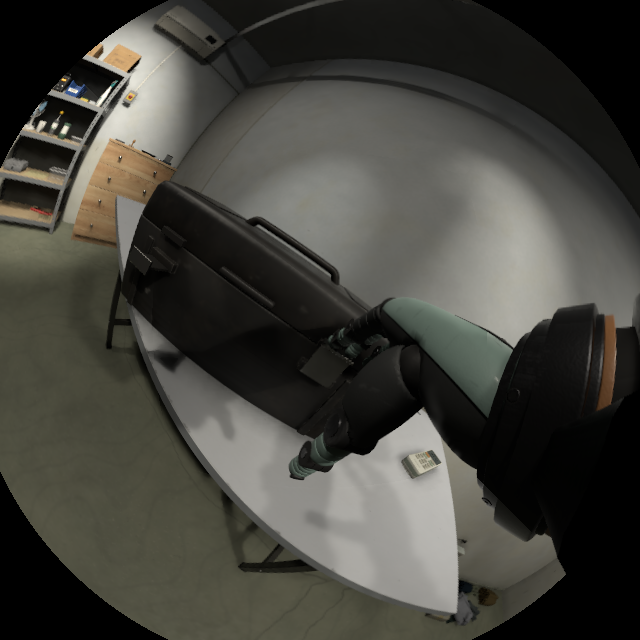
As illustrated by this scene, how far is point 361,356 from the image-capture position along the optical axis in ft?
0.73

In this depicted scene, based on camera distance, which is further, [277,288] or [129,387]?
[129,387]

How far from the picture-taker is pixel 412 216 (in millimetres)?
727

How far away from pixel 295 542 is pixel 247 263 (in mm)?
276

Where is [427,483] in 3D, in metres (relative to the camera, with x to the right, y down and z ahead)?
(0.215, 0.327, 0.300)

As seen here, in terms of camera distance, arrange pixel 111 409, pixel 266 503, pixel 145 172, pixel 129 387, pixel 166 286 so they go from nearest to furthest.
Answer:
pixel 266 503 → pixel 166 286 → pixel 111 409 → pixel 129 387 → pixel 145 172

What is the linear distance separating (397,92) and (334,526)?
177.6cm

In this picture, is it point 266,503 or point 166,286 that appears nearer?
point 266,503

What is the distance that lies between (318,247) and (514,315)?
2.800 feet

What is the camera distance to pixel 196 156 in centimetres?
144.1

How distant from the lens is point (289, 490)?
17.1 cm

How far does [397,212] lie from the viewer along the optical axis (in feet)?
2.46

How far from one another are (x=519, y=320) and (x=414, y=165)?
781 millimetres

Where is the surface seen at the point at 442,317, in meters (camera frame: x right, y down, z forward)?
(0.047, -0.001, 0.072)

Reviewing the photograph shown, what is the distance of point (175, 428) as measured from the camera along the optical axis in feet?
2.41

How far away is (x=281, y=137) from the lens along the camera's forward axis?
100.9 centimetres

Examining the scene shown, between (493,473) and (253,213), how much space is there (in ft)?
4.14

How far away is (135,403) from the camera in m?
0.67

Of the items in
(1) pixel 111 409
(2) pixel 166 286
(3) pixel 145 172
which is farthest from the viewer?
(3) pixel 145 172

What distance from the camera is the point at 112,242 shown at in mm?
1270

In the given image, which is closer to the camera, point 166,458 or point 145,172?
point 166,458

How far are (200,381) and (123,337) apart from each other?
1180mm

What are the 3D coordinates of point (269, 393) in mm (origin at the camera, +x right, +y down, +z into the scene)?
(-61, 89, 243)
